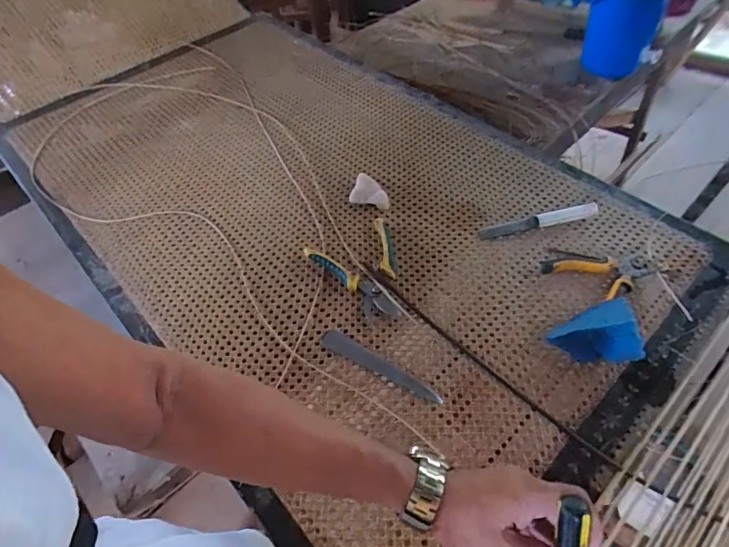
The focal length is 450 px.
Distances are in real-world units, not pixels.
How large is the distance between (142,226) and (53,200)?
0.214 meters

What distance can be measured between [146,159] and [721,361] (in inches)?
40.85

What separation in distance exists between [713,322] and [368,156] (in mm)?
601

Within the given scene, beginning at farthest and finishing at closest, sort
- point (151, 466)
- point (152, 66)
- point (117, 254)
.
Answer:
1. point (152, 66)
2. point (117, 254)
3. point (151, 466)

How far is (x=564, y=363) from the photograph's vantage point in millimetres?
575

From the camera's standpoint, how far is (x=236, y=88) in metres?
1.048

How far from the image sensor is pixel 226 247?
0.735 m

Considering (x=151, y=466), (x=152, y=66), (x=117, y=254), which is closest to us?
(x=151, y=466)

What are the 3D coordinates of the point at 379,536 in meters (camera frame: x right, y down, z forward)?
(0.016, 0.281, 0.476)

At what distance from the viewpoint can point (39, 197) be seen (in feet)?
2.813

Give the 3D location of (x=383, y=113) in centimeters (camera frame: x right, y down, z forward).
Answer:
(3.9, -33.0, 92.2)

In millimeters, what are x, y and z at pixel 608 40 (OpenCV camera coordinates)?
(641, -614, 1172)

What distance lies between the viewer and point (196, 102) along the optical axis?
1001 millimetres

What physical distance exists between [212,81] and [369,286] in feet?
2.449

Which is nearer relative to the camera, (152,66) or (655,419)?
(655,419)

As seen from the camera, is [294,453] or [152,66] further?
[152,66]

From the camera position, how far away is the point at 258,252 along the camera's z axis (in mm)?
730

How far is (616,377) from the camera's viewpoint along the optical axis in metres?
0.571

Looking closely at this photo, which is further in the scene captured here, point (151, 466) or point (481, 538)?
point (151, 466)

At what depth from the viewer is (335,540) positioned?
47.7 centimetres

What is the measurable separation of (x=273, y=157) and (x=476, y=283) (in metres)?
0.464

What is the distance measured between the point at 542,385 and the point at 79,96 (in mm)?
1150

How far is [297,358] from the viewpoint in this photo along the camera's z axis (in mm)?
607
